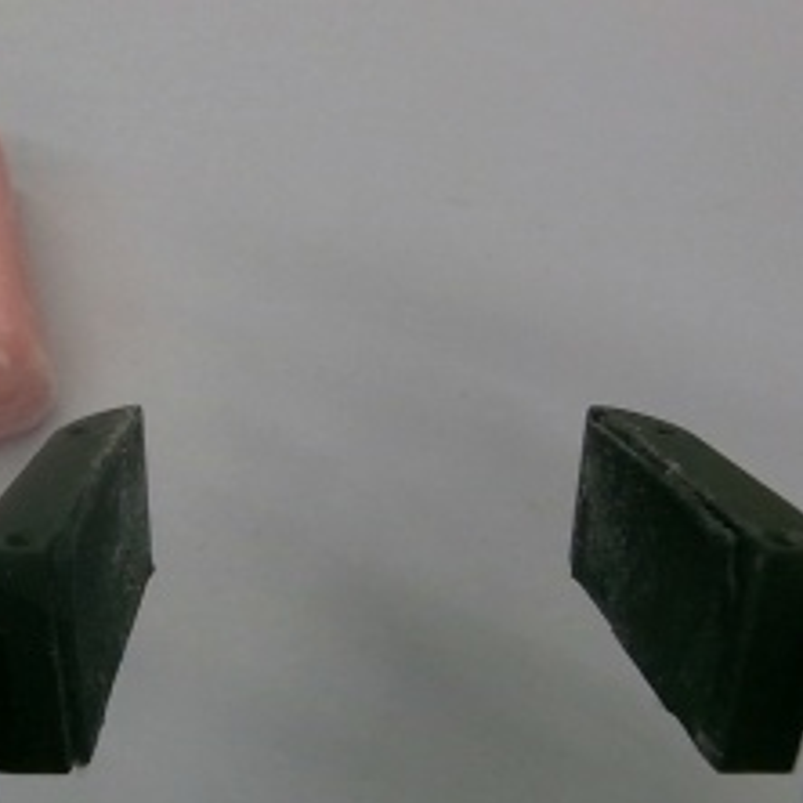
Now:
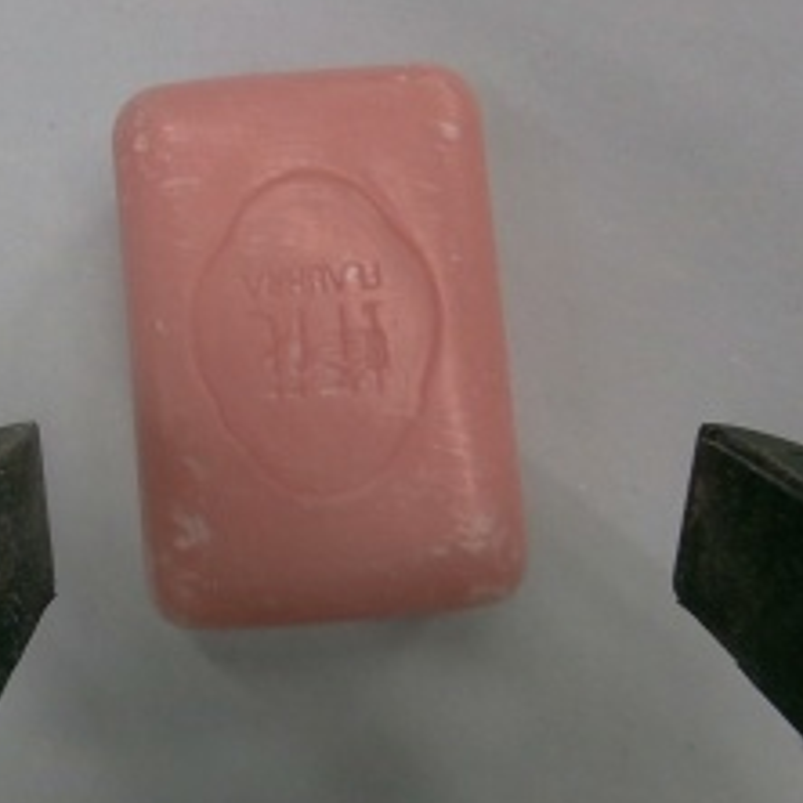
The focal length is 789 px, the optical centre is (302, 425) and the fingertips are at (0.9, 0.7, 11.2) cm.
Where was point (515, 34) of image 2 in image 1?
[55, 115]
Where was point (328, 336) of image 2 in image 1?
out of view
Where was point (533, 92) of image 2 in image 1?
[69, 140]
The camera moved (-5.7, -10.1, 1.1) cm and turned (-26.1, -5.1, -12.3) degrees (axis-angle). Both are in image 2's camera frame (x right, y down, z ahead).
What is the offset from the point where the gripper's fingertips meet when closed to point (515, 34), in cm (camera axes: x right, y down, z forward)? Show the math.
In image 1: (55, 115)
Lens distortion: small
Without the rotation = (55, 115) rotated by (26.1, 5.1, 12.3) degrees = (195, -483)
Shift in y = -483 − 34 = -517 px
Pixels from centre = -483 − 425 = -908 px
Depth = (focal length × move down − pixels from centre × move ahead) ÷ shift = (789 × (-10.1) − (-908) × 1.1) ÷ (-517) = (-7968.9 − (-998.8)) ÷ (-517) = -6970.1 ÷ (-517) = 13.5 cm
Right of the camera = (x − centre x) × depth ÷ focal length = (515 − 302) × 13.5 ÷ 789 = 3.6 cm
Down from the camera = (y − centre y) × depth ÷ focal length = (34 − 425) × 13.5 ÷ 789 = -6.7 cm
From the fingertips = (right, down, depth) − fingertips = (3.6, -6.7, 13.5) − (0.9, 0.7, 11.2) = (2.7, -7.4, 2.3) cm
Between the fingers? no
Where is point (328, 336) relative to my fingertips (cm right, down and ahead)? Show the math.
In image 1: out of view, so can't triangulate
Depth ≈ 10.4 cm
Right of the camera = (x − centre x) × depth ÷ focal length = (328 − 302) × 10.4 ÷ 789 = 0.3 cm
Down from the camera = (y − centre y) × depth ÷ focal length = (336 − 425) × 10.4 ÷ 789 = -1.2 cm
From the fingertips = (right, down, depth) − fingertips = (0.3, -1.2, 10.4) − (0.9, 0.7, 11.2) = (-0.6, -1.9, -0.8) cm
Between the fingers? no
